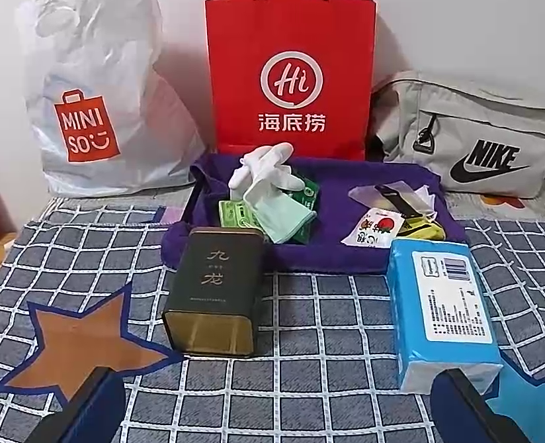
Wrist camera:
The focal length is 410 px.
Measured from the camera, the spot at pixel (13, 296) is 16.0 inches away.
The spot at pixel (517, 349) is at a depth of 14.1 inches.
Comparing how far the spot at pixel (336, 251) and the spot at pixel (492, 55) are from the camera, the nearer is the spot at pixel (336, 251).
